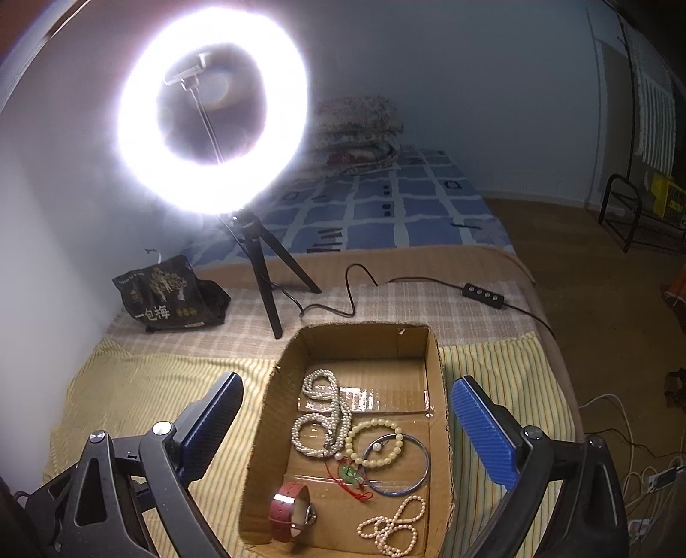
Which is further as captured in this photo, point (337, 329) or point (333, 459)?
point (337, 329)

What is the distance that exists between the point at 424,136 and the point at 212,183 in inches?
53.79

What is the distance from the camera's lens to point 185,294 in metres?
0.404

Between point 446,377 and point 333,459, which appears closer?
point 333,459

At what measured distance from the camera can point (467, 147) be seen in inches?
48.40

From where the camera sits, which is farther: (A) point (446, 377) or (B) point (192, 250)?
(B) point (192, 250)

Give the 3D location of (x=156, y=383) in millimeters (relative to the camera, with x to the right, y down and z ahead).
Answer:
(-328, 149, 358)

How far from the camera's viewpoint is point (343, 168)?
98.8 cm

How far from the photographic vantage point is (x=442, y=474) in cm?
18.3

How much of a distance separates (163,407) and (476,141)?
1750 millimetres

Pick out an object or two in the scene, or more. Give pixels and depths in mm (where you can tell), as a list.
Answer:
- dark bangle (403,465)
- yellow striped cloth (128,386): 358 mm
- cream bead bracelet (377,444)
- red-strapped watch (291,510): 167 mm
- lit ring light (214,112)
- black snack bag (167,295): 412 mm

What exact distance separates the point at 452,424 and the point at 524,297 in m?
0.254

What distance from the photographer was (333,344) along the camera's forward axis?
329mm

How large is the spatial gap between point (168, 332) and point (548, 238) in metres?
1.561

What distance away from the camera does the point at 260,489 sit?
0.651 feet

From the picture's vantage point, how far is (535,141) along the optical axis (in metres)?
1.073

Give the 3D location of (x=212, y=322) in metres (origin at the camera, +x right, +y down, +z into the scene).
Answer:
(-0.243, 0.043, 0.442)

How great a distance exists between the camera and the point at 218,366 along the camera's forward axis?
14.62 inches
